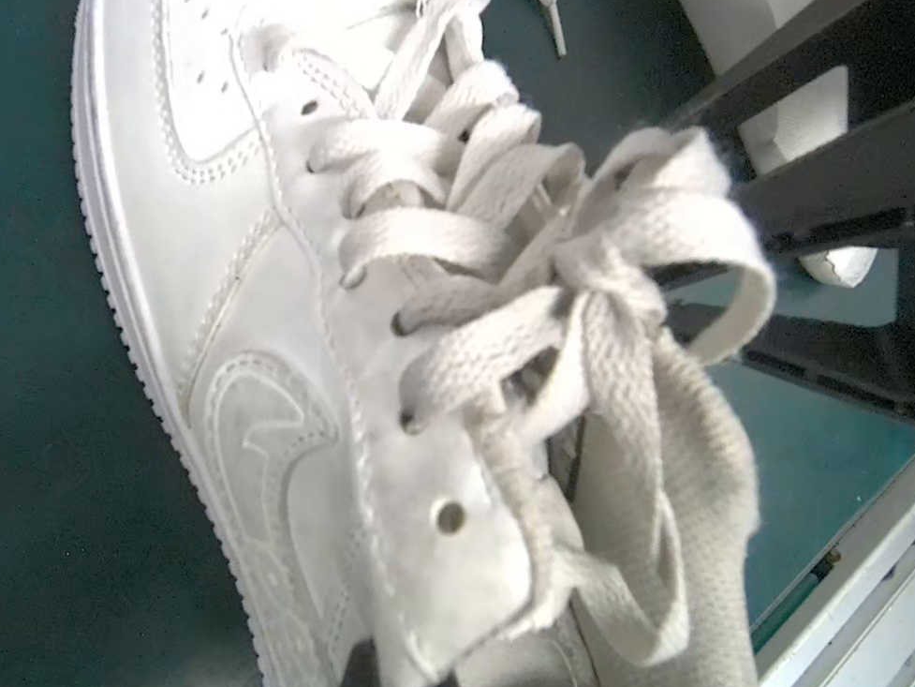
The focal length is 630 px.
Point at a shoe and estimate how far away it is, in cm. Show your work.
Pixel: (376, 244)
Endpoints: (188, 471), (759, 252)
Span in pixels = √((759 - 188)² + (471 - 252)²) = 612 px
Real span ≈ 11.6 cm
Distance from the camera = focal length · real span / span in pixels = 630 · 11.6 / 612 = 11.9 cm
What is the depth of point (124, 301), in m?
0.15
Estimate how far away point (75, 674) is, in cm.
14.5
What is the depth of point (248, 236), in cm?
13.3
